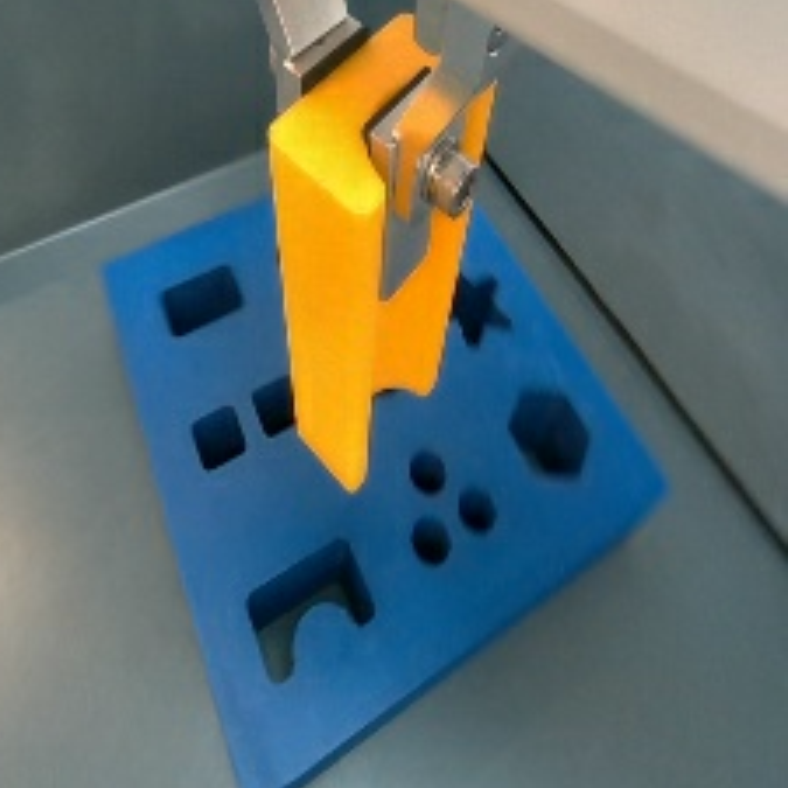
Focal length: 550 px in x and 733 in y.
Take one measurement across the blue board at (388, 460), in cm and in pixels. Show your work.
Actual size ≈ 23.2 cm
Edge pixels: (168, 525), (608, 397)
Size in pixels = √((608 - 168)² + (525 - 397)²) = 458 px
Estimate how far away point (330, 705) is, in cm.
22.1
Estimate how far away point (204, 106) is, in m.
0.406
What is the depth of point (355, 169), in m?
0.111
